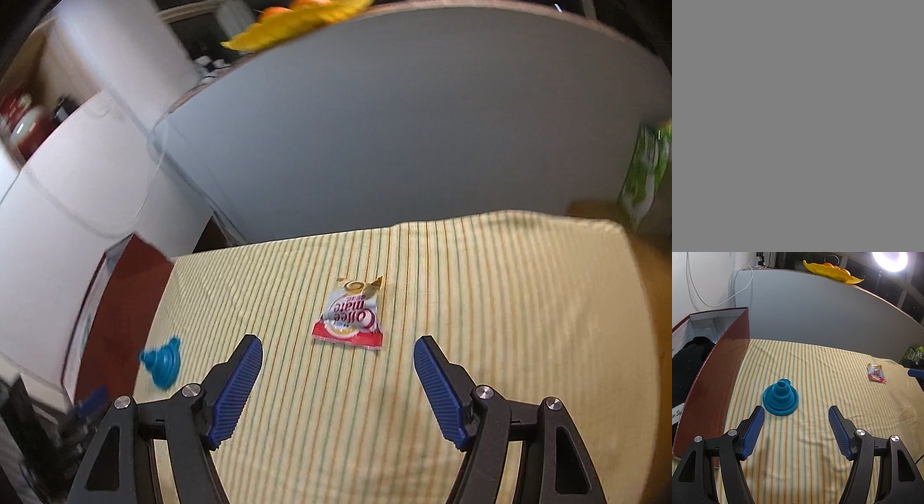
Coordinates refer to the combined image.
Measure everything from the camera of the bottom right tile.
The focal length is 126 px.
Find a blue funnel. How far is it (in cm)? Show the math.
Pixel: (781, 397)
Endpoints: (771, 384), (789, 414)
Apparent size = √((789 - 771)² + (414 - 384)²) = 35 px
True size ≈ 5.5 cm
Depth = focal length · true size / apparent size = 126 · 5.5 / 35 = 19.8 cm
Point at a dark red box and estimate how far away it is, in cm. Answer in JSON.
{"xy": [717, 382], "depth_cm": 14.6}
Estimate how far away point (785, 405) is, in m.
0.19
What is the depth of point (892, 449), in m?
0.05
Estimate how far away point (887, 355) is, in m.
0.68
